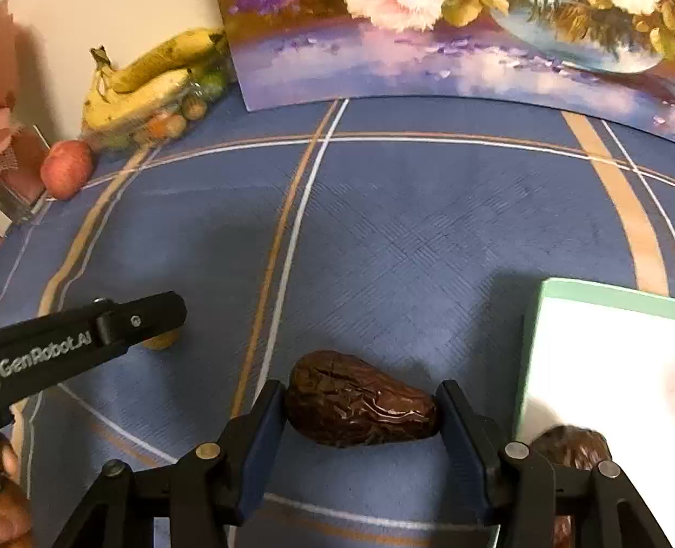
Input: What's the camera's distance to the spot at pixel (223, 93), in inches?
Output: 12.7
Input: Check: the spot at pixel (622, 241) nearer than 8.5 inches to camera? Return a boolean.
Output: true
Input: Given the spot at pixel (240, 431) and the spot at pixel (163, 268), return the one farther from the camera.
Output: spot at pixel (163, 268)
Input: Distance of the spot at pixel (245, 541) from the lens, in inches?
Output: 4.2
